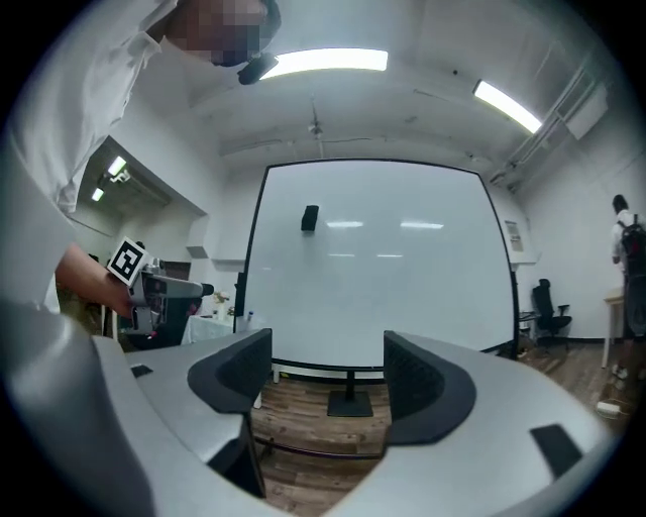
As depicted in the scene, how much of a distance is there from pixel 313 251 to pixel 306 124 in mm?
2302

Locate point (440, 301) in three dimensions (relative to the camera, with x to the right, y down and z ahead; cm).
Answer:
(44.2, 16.7, 48.9)

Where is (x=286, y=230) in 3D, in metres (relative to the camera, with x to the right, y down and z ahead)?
(-0.163, -0.114, 0.632)

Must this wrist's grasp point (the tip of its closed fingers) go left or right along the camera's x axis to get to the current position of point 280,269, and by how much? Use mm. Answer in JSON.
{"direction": "left", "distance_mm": 170}

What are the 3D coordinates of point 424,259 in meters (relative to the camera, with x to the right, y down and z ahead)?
(0.394, 0.006, 0.541)

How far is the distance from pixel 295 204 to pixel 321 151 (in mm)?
1957

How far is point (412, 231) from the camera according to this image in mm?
576

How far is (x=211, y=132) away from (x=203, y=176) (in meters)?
0.78

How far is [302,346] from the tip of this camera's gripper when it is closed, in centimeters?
48.8

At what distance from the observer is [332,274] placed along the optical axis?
0.57 m

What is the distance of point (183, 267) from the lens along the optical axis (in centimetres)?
213.8

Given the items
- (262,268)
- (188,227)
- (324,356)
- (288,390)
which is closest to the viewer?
(324,356)

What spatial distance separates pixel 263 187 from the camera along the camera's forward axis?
27.81 inches

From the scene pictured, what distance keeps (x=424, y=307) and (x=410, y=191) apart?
51.4 centimetres

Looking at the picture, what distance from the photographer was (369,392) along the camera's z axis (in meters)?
1.40

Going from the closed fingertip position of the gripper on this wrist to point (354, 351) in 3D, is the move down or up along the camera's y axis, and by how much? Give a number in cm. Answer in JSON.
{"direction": "down", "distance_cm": 27.8}

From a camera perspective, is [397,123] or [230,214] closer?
[397,123]

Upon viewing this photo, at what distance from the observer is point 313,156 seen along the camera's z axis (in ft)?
7.37

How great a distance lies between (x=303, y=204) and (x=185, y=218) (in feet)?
10.17

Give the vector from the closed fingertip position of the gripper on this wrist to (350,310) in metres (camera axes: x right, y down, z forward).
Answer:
(0.100, 0.136, 0.419)

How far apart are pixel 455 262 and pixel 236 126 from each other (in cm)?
309.1

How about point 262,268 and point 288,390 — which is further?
point 288,390

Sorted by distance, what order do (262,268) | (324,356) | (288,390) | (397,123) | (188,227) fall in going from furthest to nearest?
(188,227), (397,123), (288,390), (262,268), (324,356)

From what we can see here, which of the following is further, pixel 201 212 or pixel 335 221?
pixel 201 212

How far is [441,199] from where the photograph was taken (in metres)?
0.60

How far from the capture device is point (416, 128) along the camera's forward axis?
5.536 feet

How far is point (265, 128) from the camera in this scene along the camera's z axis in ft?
6.11
